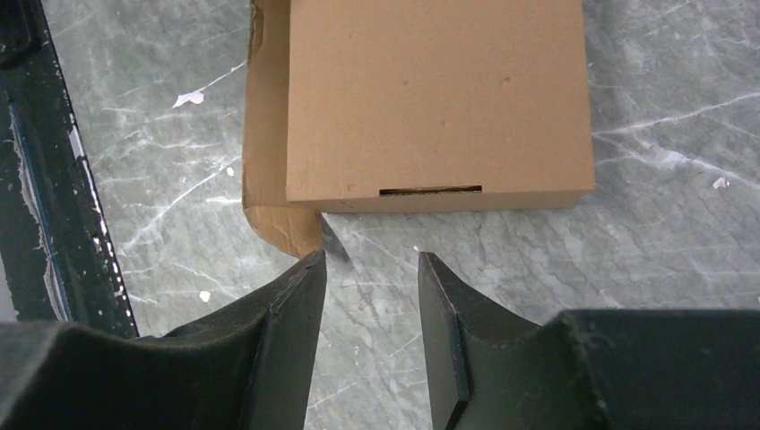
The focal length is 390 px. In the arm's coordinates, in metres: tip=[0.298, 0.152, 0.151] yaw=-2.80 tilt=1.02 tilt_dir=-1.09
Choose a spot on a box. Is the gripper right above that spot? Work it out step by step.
Box: pixel (418, 114)
Where the gripper would land: (422, 264)
Gap right in the image ≈ 0.007 m
Gap up in the image ≈ 0.089 m
Image right, in the arm's axes = (cos(yaw), sin(yaw)) = (cos(-2.80), sin(-2.80)) = (-0.942, -0.335)
Image up, in the arm's axes = (-sin(yaw), cos(yaw)) = (0.335, -0.942)
Move = gap right × image right + gap up × image up = 0.007 × (-0.942, -0.335) + 0.089 × (0.335, -0.942) = (0.023, -0.086) m
Target = tip + move = (0.298, 0.152) + (0.023, -0.086) = (0.321, 0.066) m
Length of the move = √(0.023² + (-0.086)²) = 0.089 m
Lined up (within 0.02 m)? 0.089 ≥ 0.02, so no
